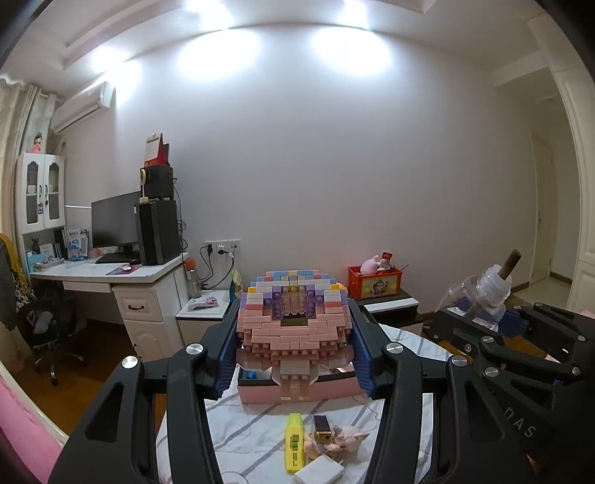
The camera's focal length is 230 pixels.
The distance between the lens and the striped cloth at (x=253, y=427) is 0.25 m.
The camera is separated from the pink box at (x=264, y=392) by 0.30 m.
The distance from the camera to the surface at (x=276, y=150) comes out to 1.39 m.
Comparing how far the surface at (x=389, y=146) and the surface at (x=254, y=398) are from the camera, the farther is the surface at (x=389, y=146).
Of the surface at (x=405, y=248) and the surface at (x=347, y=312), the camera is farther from the surface at (x=405, y=248).
